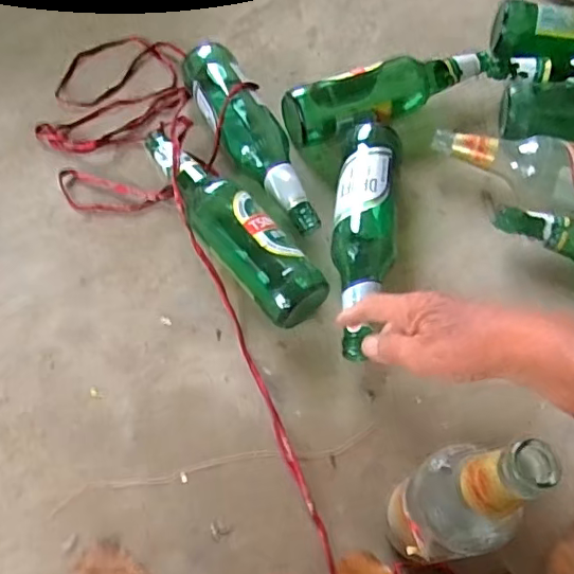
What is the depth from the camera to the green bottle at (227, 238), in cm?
62.2
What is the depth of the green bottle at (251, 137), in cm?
67.5
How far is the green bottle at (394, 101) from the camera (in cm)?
71.5
